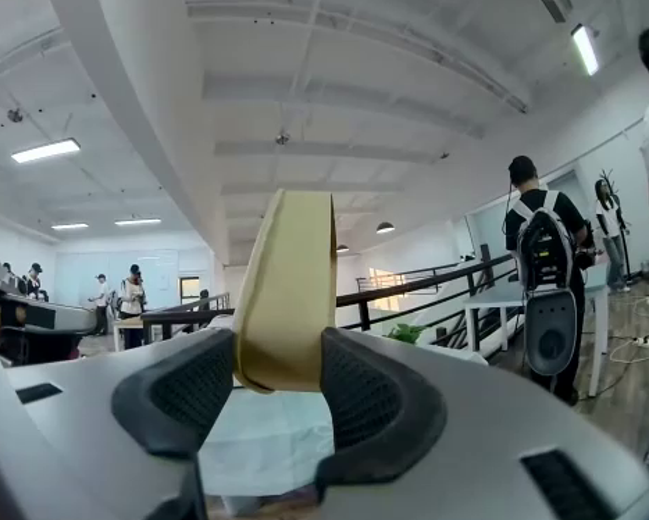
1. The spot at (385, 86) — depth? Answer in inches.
Depth: 101.0 inches.
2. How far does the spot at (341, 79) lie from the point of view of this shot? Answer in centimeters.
I'd estimate 232.7 centimeters.
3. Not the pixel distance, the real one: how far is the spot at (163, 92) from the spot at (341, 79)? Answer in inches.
They're about 95.0 inches apart.
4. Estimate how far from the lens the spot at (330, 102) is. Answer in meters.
It's roughly 2.560 meters from the lens.
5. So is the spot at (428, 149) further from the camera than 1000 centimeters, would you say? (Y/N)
N.
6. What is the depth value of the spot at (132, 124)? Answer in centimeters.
It's 78.1 centimeters away.
